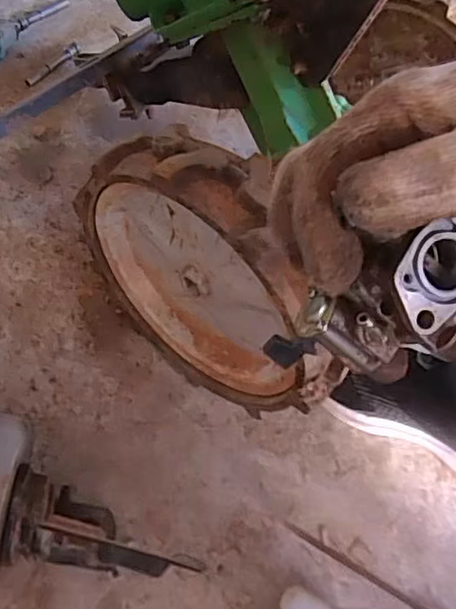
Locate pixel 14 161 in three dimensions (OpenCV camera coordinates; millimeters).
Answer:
(-324, -215, 790)

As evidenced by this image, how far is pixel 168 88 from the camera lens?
70.8cm

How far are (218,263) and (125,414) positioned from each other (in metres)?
0.228

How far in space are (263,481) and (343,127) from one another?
1.641 ft

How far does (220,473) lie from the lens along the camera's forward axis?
64.6 centimetres

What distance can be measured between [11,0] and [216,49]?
638mm

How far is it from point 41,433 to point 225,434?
7.99 inches

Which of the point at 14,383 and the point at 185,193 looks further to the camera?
the point at 14,383

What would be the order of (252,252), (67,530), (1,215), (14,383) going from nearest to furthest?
(252,252) → (67,530) → (14,383) → (1,215)

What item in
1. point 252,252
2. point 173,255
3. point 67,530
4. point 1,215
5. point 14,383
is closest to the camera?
point 252,252

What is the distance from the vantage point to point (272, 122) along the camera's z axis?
62.5 cm

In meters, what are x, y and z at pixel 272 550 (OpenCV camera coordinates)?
(0.038, 0.235, 0.624)

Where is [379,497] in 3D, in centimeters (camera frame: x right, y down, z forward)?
(15.3, 19.3, 66.5)

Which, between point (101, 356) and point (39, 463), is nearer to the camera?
point (39, 463)

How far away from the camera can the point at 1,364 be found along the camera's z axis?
0.652 meters

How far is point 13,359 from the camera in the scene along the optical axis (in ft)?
2.156

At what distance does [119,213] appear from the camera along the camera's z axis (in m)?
0.588

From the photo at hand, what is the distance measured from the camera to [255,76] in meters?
0.609

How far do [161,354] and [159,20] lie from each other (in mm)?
399

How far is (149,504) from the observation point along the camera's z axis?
621 mm

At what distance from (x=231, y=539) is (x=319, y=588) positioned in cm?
9.1

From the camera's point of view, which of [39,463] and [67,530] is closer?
[67,530]

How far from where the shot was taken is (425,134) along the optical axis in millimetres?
212
